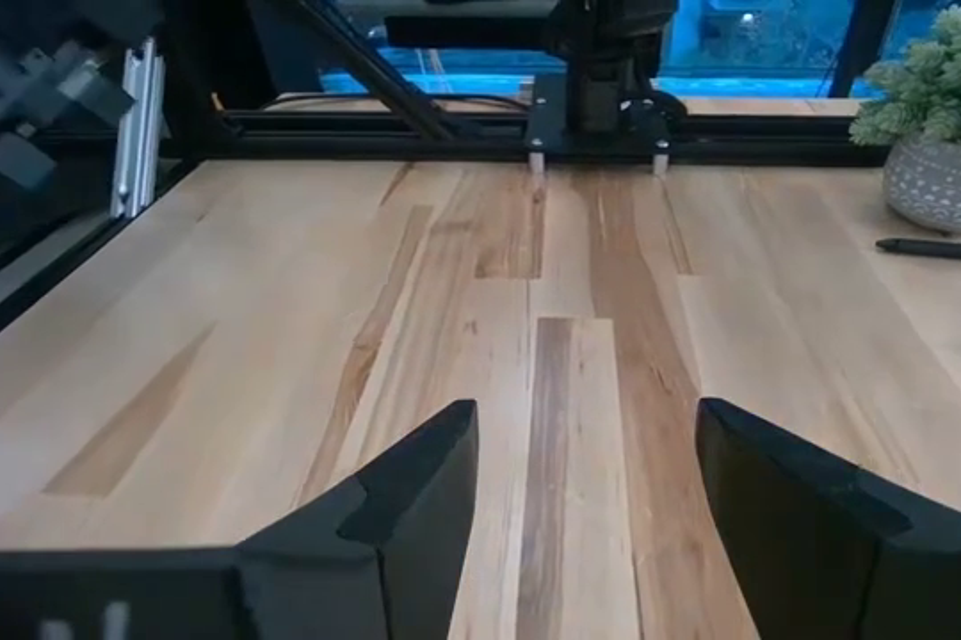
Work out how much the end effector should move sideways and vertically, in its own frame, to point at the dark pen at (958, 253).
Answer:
The alignment correction needed for the dark pen at (958, 253) in gripper coordinates is 27.0 cm to the right and 3.8 cm down.
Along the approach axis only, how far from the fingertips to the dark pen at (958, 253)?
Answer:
About 28.3 cm.
